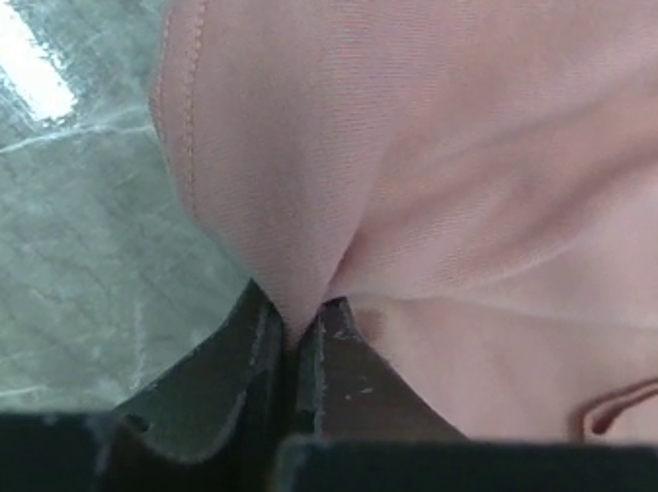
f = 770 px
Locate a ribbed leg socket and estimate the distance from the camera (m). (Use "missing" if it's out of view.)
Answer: missing
camera to point [594, 311] distance pls
Answer: 0.194 m
pink cloth visible? Write 1 for yes and 0 for no.
Answer: 1
Give the depth of point [59, 282] relative to the camera.
Answer: 0.202 m
